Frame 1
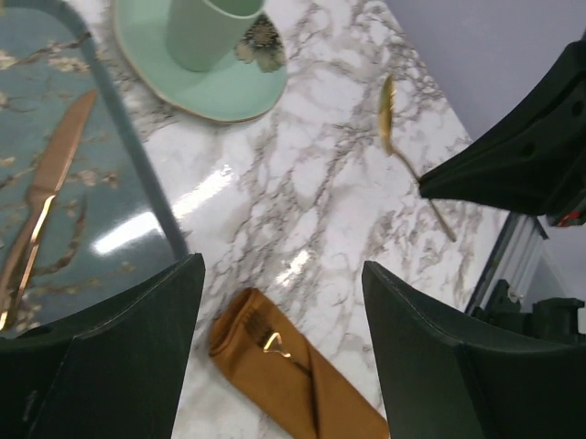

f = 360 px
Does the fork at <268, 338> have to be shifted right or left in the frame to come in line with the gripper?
right

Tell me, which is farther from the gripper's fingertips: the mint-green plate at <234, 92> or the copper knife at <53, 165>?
mint-green plate

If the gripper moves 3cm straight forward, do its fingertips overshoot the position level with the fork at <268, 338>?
No

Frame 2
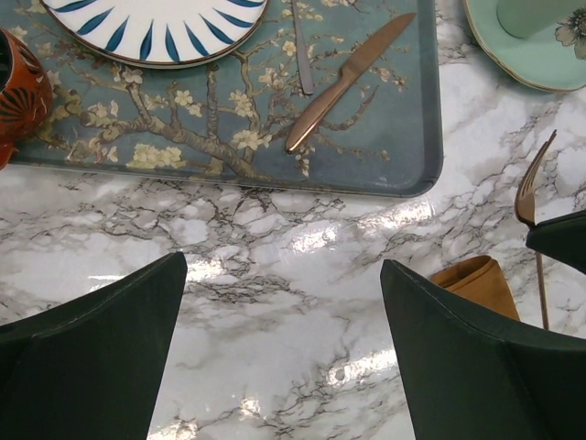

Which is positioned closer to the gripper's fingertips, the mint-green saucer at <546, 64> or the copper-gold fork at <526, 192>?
copper-gold fork

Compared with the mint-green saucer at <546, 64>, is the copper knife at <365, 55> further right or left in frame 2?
left

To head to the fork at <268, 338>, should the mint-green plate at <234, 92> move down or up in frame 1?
down

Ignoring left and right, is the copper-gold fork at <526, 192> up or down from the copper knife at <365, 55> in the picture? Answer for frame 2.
down

